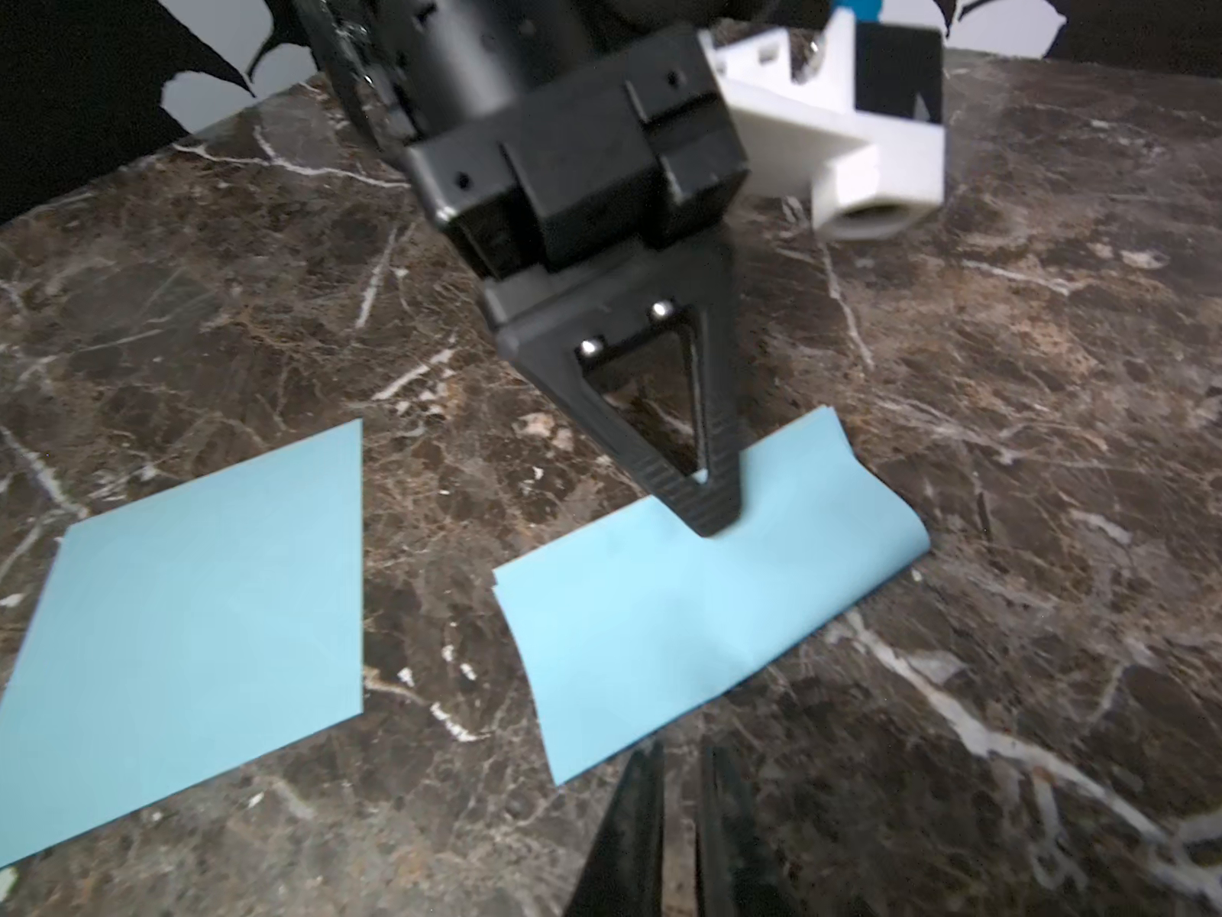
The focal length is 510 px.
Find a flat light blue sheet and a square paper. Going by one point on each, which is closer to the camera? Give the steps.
Flat light blue sheet: at (176, 588), depth ≈ 18.3 cm
Square paper: at (700, 602), depth ≈ 15.4 cm
Compare the depths: 15.4 < 18.3
Answer: square paper
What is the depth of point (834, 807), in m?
0.126
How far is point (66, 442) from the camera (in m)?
0.234
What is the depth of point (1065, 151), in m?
0.264
